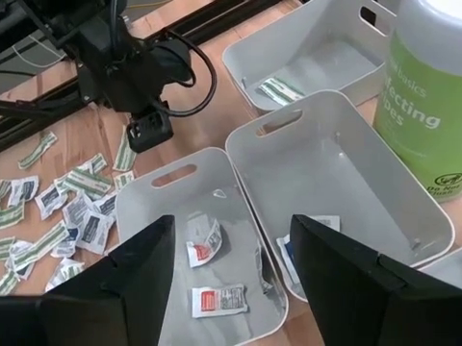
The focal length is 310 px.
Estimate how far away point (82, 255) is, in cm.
42.6
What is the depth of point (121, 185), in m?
0.460
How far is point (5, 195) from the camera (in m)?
0.526
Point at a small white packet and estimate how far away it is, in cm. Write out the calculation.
Position in the image: (216, 302)
Endpoints: (192, 303), (244, 299)
Apparent size = sqrt((244 - 192)**2 + (303 - 299)**2) = 52 px
Physical size ~ 5.7 cm
Distance from the camera = focal length * physical size / apparent size = 310 * 5.7 / 52 = 34.0 cm
